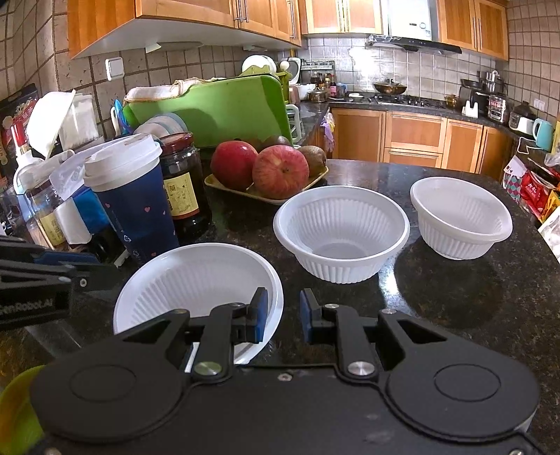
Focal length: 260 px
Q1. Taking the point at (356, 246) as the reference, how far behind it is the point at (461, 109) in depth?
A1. 1.80 metres

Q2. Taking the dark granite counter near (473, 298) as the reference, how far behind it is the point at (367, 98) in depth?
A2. 2.03 metres

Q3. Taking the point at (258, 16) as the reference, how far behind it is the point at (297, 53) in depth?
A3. 1.34 metres

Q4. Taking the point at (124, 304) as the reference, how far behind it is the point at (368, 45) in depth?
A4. 2.00 metres

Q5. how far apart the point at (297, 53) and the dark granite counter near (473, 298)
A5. 3.00 metres

